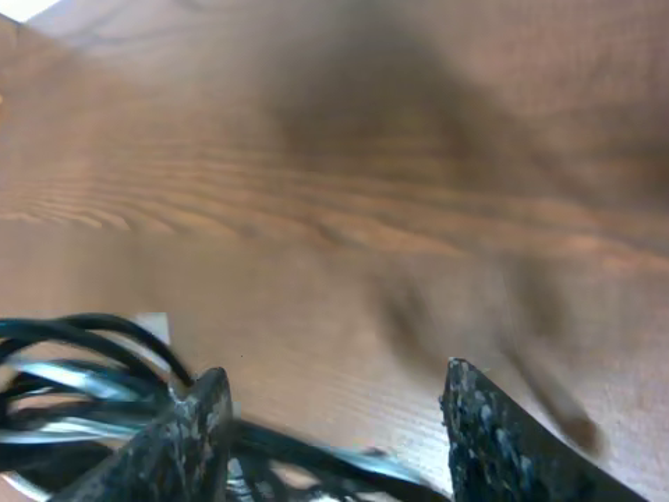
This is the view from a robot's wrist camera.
Estimate the true distance between the spot at (x=658, y=138) and the spot at (x=392, y=299). Answer: Somewhere around 151 millimeters.
How far does the camera sit from the spot at (x=393, y=225)? Answer: Approximately 276 millimeters.
In this picture, how far from the camera is the spot at (x=279, y=23)? Answer: Close to 368 millimeters.
Give me the direct distance from the spot at (x=206, y=335) to the spot at (x=186, y=105). Answer: Close to 222 millimeters.
The spot at (x=326, y=115) is how far from the spot at (x=393, y=225)? Answer: ~102 millimeters
Seen from the camera, which is farther off, the spot at (x=206, y=335) or the spot at (x=186, y=105)? Answer: the spot at (x=186, y=105)
How far off is the spot at (x=392, y=299) from whoever took this picture? Answer: It's about 268 millimeters away.
What is the depth value of the spot at (x=326, y=115)? Answer: Maybe 321 millimeters.
